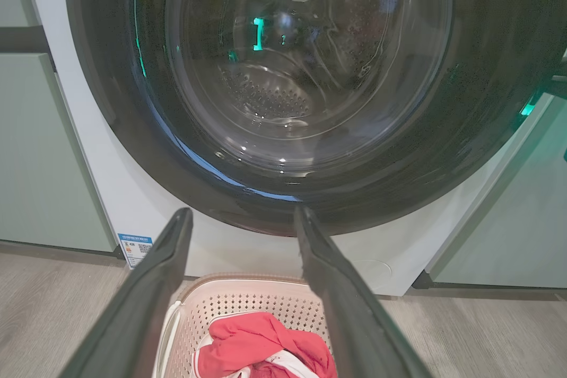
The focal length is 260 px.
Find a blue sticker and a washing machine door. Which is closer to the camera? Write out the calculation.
Blue sticker: pixel (135, 249), depth ≈ 53.2 cm
Washing machine door: pixel (150, 132), depth ≈ 33.9 cm
Depths: 33.9 < 53.2
Closer: washing machine door
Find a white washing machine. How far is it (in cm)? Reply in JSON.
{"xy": [124, 202], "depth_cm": 45.3}
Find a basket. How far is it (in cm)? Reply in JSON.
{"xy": [242, 302], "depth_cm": 45.8}
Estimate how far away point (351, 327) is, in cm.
6.3
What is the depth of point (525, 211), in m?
0.401
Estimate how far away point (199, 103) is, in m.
0.355
